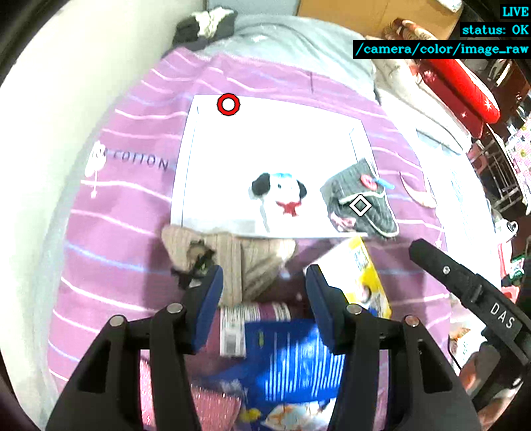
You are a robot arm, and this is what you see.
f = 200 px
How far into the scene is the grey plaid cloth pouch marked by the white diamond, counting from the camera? Somewhere near 21.9 cm.
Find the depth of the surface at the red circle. That's 25.7 cm.
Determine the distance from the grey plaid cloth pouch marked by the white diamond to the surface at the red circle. 22.4 cm or so.
